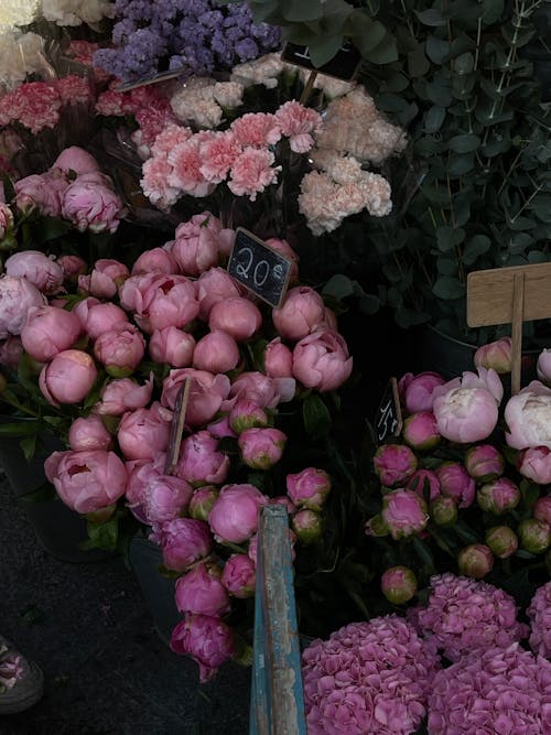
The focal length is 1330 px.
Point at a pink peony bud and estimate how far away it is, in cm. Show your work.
Pixel: (87, 478)
Edge pixels: (44, 471), (126, 485)
Size in the image = √((126 − 44)² + (485 − 471)²) = 83 px
True size ≈ 9.0 cm
Depth = focal length × true size / size in the image = 1330 × 9.0 / 83 = 144.2 cm
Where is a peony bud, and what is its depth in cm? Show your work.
Pixel: (403, 514)
Edge pixels: (393, 490), (413, 532)
Size in the image = √((413 − 393)² + (532 − 490)²) = 47 px
True size ≈ 4.6 cm
Depth = focal length × true size / size in the image = 1330 × 4.6 / 47 = 130.2 cm
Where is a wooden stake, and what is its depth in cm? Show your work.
Pixel: (517, 330)
Edge pixels: (515, 395), (519, 273)
Size in the image = √((519 − 515)² + (395 − 273)²) = 122 px
True size ≈ 12.8 cm
Depth = focal length × true size / size in the image = 1330 × 12.8 / 122 = 139.5 cm
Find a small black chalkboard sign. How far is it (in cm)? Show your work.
Pixel: (332, 66)
Edge pixels: (281, 54), (358, 65)
Size in the image = √((358 − 281)² + (65 − 54)²) = 78 px
True size ≈ 9.7 cm
Depth = focal length × true size / size in the image = 1330 × 9.7 / 78 = 165.4 cm
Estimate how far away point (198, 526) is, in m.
1.367
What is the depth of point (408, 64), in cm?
168.5
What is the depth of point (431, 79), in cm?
170.8
